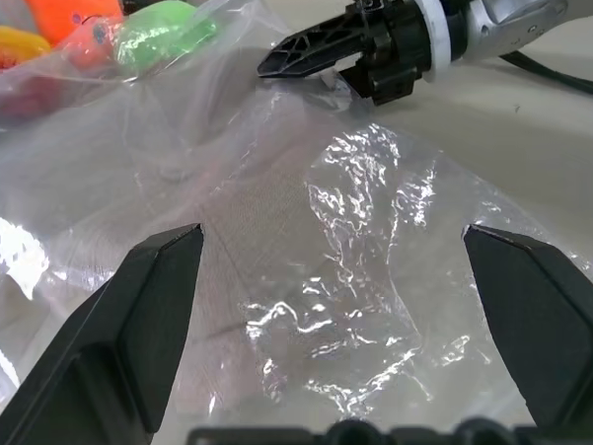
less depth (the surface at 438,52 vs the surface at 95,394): The surface at 95,394
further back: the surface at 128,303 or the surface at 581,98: The surface at 581,98
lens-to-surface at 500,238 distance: 9 centimeters
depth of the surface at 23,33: 30 centimeters
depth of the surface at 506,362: 8 centimeters
